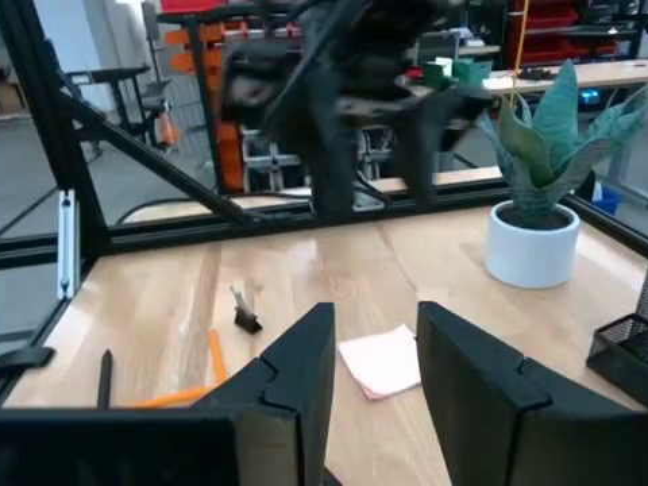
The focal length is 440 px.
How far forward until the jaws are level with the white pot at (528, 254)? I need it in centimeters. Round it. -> 35 centimeters
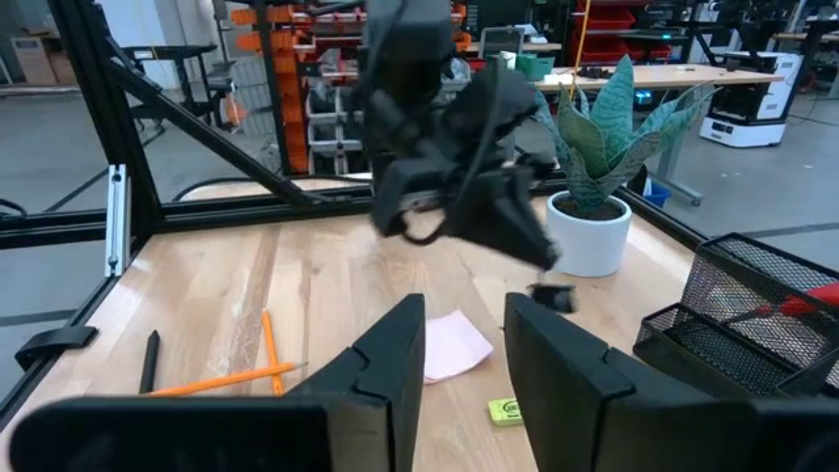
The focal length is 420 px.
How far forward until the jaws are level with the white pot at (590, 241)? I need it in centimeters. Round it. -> 35 centimeters
